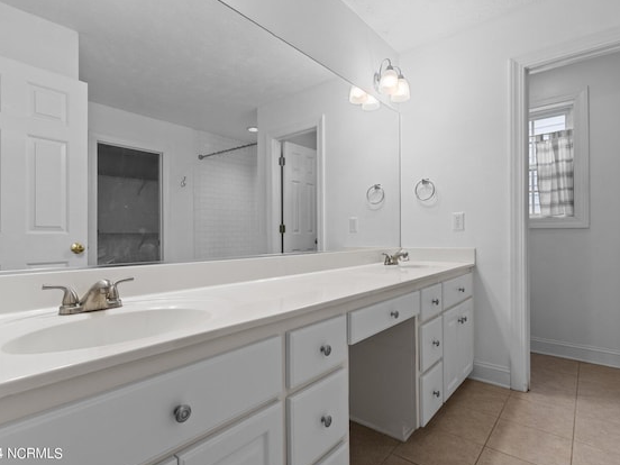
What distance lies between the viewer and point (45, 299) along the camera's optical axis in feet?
3.18

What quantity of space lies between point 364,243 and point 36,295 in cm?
172

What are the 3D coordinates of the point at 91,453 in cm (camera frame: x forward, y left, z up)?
(55, 34, -34)

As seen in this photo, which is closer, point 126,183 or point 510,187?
point 126,183

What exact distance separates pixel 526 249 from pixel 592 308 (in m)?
0.98

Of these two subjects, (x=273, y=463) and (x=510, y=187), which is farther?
(x=510, y=187)

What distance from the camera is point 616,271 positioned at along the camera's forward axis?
2427 millimetres

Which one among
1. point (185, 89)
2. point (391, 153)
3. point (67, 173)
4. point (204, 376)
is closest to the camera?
point (204, 376)

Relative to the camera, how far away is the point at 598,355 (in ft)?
8.16

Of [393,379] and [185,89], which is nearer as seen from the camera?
[185,89]

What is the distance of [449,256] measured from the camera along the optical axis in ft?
7.76

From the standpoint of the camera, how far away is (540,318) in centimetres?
275

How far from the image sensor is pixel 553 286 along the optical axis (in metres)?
2.70

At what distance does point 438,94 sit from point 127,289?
2.28m

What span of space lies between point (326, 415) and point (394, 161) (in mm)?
1971

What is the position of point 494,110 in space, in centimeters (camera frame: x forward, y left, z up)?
(219, -117, 77)

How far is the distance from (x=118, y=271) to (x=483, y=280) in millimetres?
2063

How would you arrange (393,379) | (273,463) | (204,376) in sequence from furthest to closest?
(393,379) > (273,463) > (204,376)

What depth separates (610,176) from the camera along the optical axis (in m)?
2.45

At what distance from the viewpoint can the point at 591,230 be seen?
253 cm

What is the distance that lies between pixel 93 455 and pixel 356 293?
2.55 feet

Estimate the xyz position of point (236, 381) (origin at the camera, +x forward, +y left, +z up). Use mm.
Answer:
(773, 160, -326)

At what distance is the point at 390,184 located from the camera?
99.6 inches
